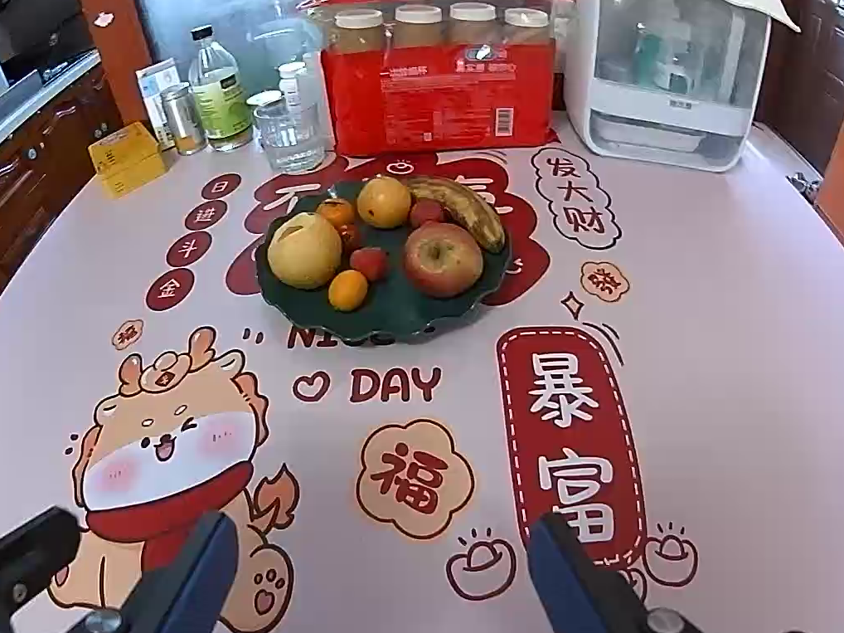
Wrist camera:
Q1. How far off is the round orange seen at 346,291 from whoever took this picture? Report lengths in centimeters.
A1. Around 43 centimeters

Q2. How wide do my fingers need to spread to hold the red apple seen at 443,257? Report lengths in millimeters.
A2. Around 65 millimeters

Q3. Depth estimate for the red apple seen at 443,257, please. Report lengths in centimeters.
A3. Around 40 centimeters

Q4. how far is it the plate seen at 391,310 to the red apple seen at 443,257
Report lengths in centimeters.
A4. Around 7 centimeters

